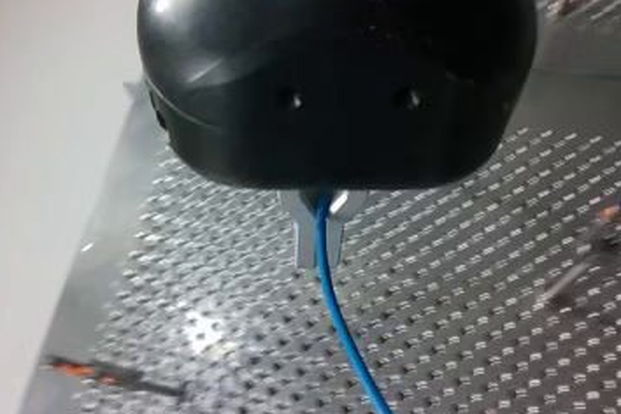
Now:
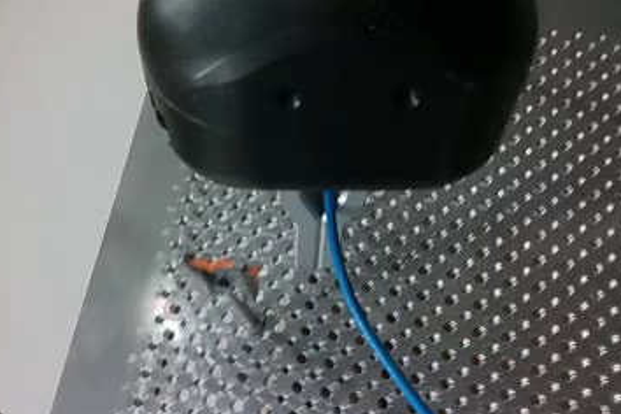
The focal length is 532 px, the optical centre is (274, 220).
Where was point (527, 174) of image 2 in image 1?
[432, 265]
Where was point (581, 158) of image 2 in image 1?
[486, 252]
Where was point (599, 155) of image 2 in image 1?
[503, 249]
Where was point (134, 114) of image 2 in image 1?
[95, 194]
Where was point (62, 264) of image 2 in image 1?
[18, 330]
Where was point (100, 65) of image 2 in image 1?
[72, 148]
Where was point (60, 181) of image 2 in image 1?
[25, 254]
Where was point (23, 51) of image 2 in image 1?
[9, 134]
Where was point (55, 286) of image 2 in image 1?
[9, 351]
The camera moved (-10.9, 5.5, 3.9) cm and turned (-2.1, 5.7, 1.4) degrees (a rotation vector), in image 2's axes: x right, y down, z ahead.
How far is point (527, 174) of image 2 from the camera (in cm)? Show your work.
In image 1: (432, 265)
Lens distortion: small
Corrected for the turn = (432, 265) rotated by (2.1, -5.7, -1.4) degrees = (376, 241)
Parallax in x = 376 − 527 = -151 px
Pixels from centre = 376 − 274 = 102 px
Depth = (focal length × move right − pixels from centre × move ahead) / parallax = (532 × (-10.9) − 102 × 3.9) / (-151) = (-5798.8 − 397.8) / (-151) = -6196.6 / (-151) = 41.0 cm
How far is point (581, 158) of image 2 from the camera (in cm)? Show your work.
In image 1: (486, 252)
Lens distortion: small
Corrected for the turn = (486, 252) rotated by (2.1, -5.7, -1.4) degrees = (427, 227)
Parallax in x = 427 − 581 = -154 px
Pixels from centre = 427 − 274 = 153 px
Depth = (focal length × move right − pixels from centre × move ahead) / parallax = (532 × (-10.9) − 153 × 3.9) / (-154) = (-5798.8 − 596.7) / (-154) = -6395.5 / (-154) = 41.5 cm
